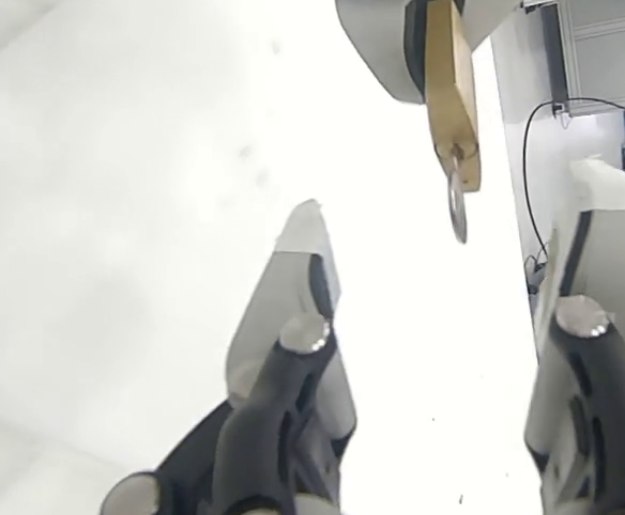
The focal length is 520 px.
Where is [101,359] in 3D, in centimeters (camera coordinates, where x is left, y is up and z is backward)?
(8.5, -4.1, -23.3)

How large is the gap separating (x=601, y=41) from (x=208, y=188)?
10.522 ft

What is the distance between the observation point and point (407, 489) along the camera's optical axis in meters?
0.41

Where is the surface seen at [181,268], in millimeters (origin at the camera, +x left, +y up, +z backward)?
(60, -4, -257)

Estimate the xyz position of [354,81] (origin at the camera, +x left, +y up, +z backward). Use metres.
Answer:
(-0.030, 0.123, -0.344)

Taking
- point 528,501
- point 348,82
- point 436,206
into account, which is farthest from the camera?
point 528,501

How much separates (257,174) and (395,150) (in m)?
0.14

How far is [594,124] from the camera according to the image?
12.704 ft

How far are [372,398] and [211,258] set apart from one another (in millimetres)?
175

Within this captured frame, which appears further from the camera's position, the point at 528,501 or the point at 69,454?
the point at 528,501

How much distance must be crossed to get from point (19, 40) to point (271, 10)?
135 mm

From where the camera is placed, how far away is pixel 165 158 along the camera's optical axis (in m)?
0.25

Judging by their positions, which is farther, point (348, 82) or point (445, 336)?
point (445, 336)

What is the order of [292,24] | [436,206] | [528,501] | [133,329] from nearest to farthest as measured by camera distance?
1. [133,329]
2. [292,24]
3. [436,206]
4. [528,501]

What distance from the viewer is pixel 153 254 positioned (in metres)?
0.25

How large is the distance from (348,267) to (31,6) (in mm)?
222

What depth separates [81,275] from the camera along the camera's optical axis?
22.5cm

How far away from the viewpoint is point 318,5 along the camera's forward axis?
0.31m

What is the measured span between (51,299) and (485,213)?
1.345 ft

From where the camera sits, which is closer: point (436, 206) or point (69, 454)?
point (69, 454)

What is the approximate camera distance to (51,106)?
8.36 inches

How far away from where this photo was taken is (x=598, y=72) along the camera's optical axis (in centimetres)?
271.1

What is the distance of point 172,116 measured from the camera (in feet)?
0.82
